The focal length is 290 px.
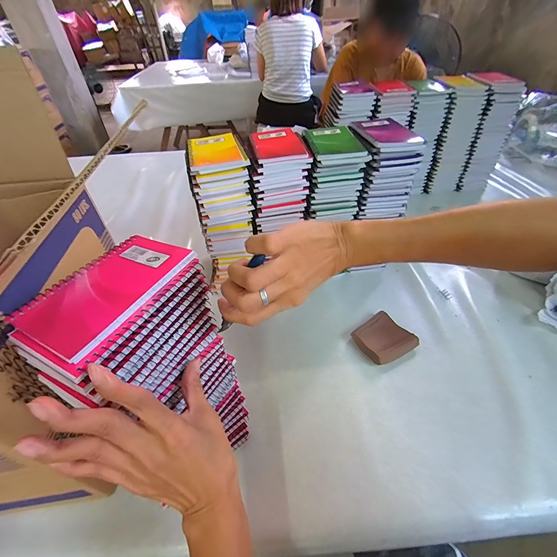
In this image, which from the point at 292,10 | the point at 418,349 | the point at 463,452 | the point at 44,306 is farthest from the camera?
the point at 292,10

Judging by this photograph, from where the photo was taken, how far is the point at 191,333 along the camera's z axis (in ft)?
0.93

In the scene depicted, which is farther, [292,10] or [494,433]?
[292,10]

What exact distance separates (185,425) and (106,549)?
0.26 m

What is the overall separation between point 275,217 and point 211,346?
0.969 feet

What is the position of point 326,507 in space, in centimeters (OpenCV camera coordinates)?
(5.9, 28.2, 35.8)

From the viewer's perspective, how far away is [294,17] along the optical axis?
5.977 ft

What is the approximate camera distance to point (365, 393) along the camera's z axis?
0.47 metres

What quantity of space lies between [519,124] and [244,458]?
142.9 centimetres

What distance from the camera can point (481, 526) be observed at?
34.7 cm

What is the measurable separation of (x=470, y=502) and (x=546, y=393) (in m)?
0.23

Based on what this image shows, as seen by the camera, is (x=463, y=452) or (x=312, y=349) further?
(x=312, y=349)

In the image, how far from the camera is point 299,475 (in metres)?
0.39

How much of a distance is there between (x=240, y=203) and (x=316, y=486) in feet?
1.42

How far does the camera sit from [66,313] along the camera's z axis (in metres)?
0.23

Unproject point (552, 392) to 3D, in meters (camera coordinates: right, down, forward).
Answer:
(0.431, 0.180, 0.459)

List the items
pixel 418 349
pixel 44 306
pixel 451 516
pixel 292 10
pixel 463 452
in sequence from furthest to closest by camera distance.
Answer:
pixel 292 10 → pixel 418 349 → pixel 463 452 → pixel 451 516 → pixel 44 306

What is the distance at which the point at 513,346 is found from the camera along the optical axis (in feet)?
1.69

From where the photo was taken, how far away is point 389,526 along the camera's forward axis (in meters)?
0.35

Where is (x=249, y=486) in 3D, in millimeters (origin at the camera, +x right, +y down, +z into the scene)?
(-37, 269, 377)

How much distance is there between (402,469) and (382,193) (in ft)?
1.44

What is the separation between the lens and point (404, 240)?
28.1 cm

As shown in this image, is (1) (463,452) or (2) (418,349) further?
(2) (418,349)
